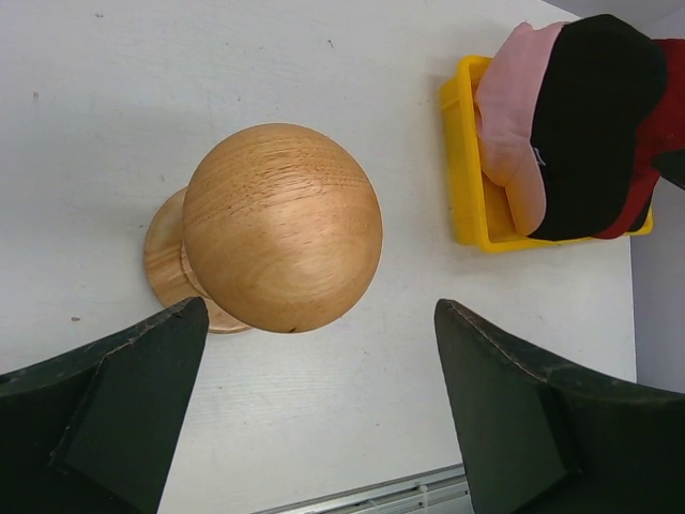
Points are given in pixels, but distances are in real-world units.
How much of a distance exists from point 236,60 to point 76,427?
0.456m

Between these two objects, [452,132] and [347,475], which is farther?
[452,132]

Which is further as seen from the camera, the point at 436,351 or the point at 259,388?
the point at 436,351

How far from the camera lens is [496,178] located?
0.554 metres

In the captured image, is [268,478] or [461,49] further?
[461,49]

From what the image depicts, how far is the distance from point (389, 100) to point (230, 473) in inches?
18.63

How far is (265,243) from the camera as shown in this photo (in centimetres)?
21.8

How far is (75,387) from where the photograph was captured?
0.253 feet

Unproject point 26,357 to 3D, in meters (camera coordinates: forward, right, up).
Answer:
(0.361, -0.268, -0.083)

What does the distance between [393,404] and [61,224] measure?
40.7 centimetres

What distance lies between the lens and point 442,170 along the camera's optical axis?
56.8 centimetres

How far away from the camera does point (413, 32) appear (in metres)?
0.560

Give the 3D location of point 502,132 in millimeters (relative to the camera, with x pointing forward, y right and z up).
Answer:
(498, 200, 153)

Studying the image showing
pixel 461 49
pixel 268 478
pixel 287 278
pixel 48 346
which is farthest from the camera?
pixel 461 49

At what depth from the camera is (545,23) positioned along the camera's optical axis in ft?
2.222

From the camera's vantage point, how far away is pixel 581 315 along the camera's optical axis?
67.8 cm

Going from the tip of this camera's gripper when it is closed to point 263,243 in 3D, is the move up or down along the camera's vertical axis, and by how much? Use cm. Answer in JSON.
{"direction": "up", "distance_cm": 2.6}

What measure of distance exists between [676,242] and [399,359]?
57.1cm

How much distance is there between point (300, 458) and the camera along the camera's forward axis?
0.462 m

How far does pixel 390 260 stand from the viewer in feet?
1.725

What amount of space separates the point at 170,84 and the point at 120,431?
1.358ft

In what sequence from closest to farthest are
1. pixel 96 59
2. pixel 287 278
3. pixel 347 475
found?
pixel 287 278, pixel 96 59, pixel 347 475

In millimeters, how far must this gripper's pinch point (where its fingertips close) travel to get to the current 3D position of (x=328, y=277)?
83

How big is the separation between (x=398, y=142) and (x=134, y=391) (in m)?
0.495

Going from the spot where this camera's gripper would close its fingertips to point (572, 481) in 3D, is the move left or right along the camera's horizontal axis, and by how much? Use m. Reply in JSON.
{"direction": "right", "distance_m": 0.043}

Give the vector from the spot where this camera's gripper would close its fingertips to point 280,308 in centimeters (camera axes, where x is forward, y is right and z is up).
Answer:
(7.8, -2.3, -0.9)

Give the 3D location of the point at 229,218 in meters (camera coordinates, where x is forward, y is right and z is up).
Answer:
(0.215, -0.054, 0.021)
